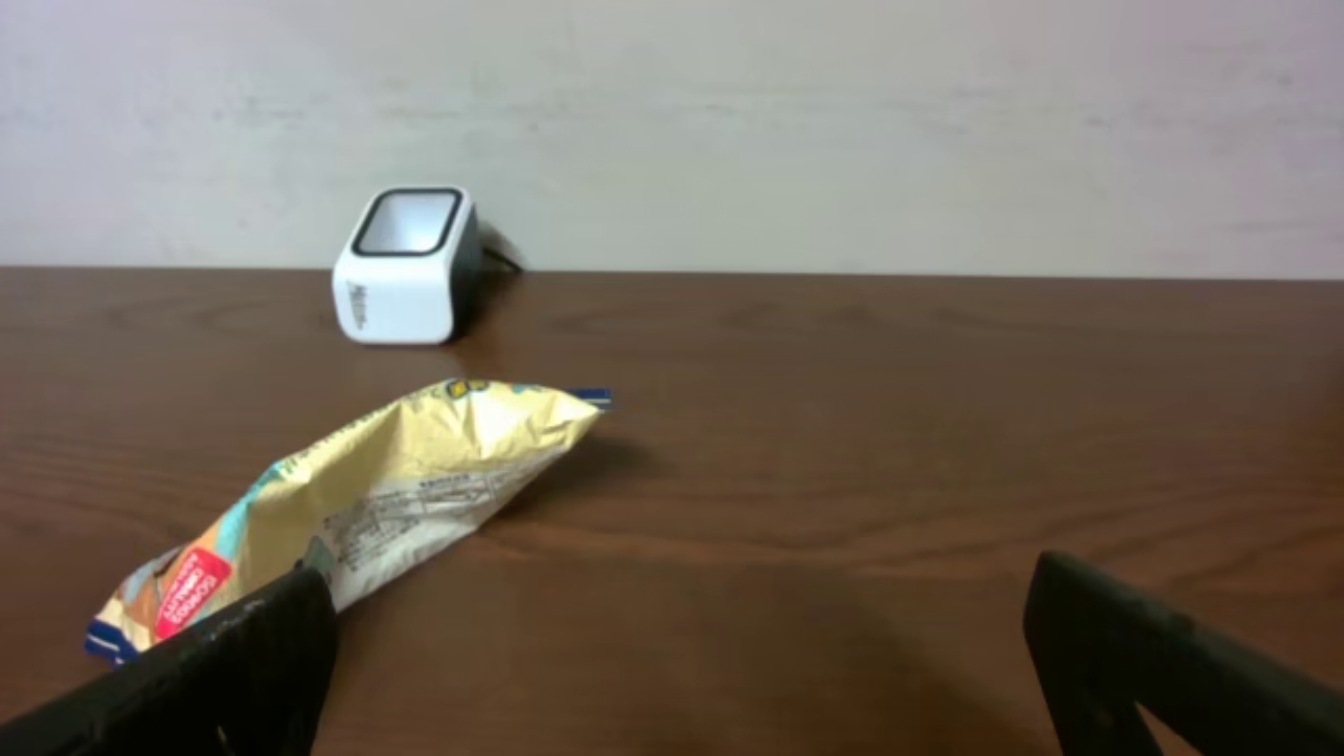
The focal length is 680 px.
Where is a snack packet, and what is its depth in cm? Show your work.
Position in the image: (362, 505)
Edges: (107, 656), (552, 391)
Span in the image = sqrt((552 - 107)**2 + (656 - 391)**2) = 518 px
Physical span ~ 21.0 cm
Distance from the camera = focal length * physical span / span in the image = 680 * 21.0 / 518 = 27.6 cm
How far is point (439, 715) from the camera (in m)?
0.259
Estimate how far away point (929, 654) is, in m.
0.273
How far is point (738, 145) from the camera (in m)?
0.556
